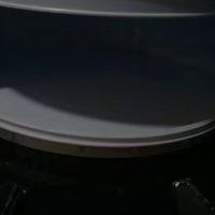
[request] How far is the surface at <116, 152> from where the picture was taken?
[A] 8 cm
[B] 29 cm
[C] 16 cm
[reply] [B] 29 cm
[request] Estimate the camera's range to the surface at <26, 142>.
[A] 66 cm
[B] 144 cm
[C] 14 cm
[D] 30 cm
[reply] [D] 30 cm
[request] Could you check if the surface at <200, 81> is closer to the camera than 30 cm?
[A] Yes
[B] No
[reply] [B] No
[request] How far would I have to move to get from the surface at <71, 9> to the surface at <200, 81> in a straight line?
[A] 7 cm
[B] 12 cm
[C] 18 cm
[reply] [C] 18 cm
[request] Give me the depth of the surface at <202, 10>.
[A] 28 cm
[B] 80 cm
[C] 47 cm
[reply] [A] 28 cm
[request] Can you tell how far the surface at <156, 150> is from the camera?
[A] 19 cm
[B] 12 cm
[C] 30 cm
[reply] [C] 30 cm
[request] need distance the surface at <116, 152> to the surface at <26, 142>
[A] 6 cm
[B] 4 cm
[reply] [A] 6 cm
